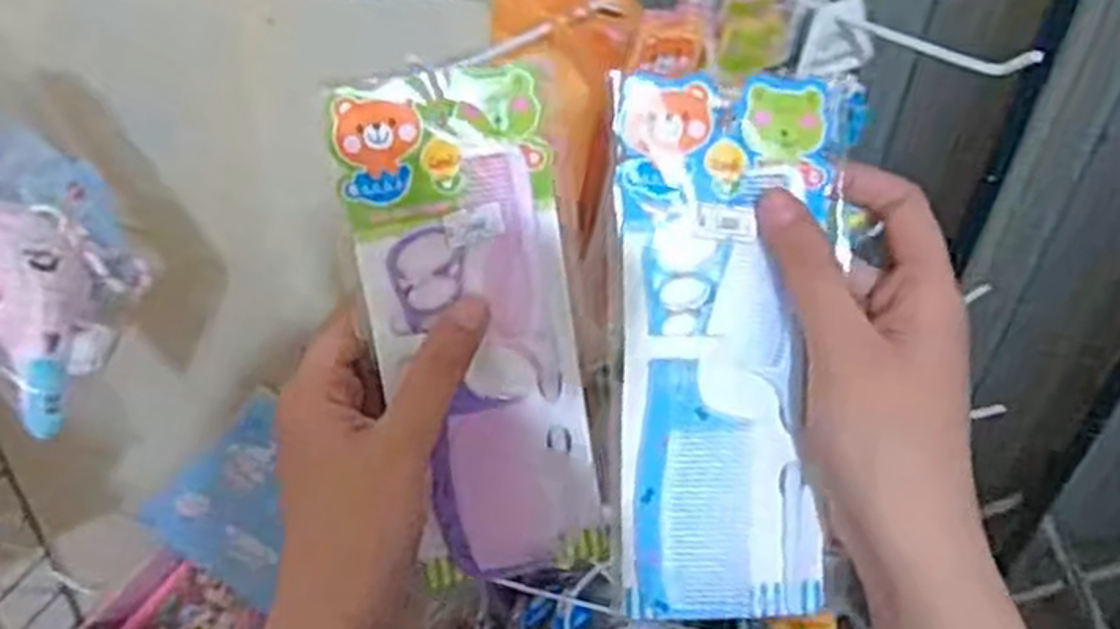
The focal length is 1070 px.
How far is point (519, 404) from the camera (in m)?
0.38
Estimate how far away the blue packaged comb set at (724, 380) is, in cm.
37.5
